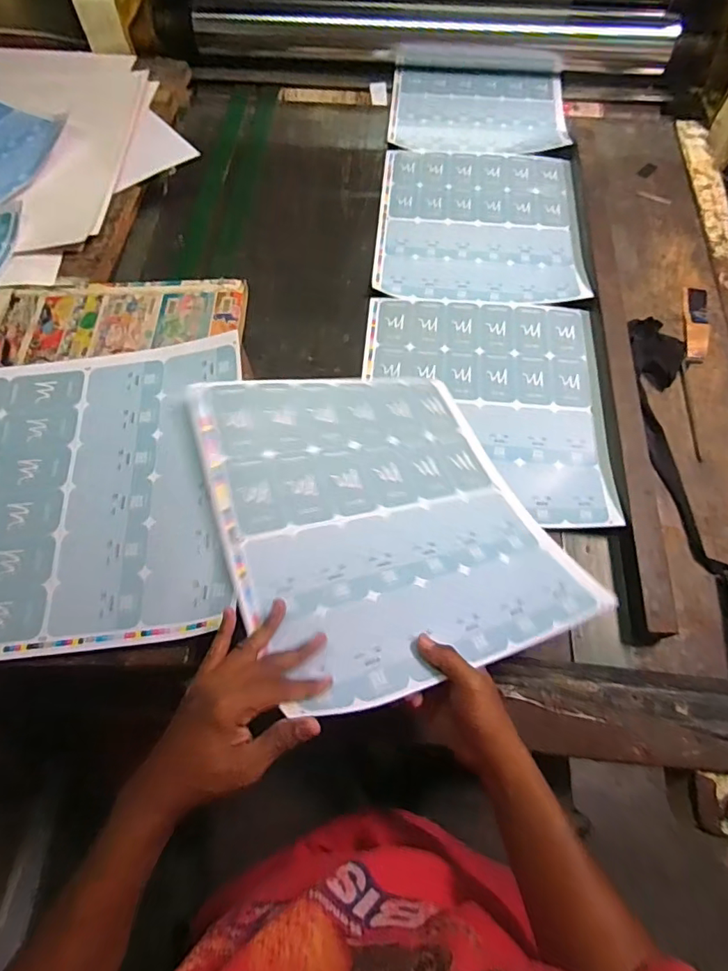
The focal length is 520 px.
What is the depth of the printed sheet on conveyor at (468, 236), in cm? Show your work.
Edge pixels: (377, 228), (578, 228)
Real span ≈ 36.4 cm
Span in the image = 578 - 377 = 201 px
Depth = focal length * real span / span in the image = 520 * 36.4 / 201 = 94.2 cm
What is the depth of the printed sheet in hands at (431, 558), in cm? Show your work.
Edge pixels: (236, 597), (615, 597)
Real span ≈ 42.6 cm
Span in the image = 615 - 236 = 379 px
Depth = focal length * real span / span in the image = 520 * 42.6 / 379 = 58.4 cm
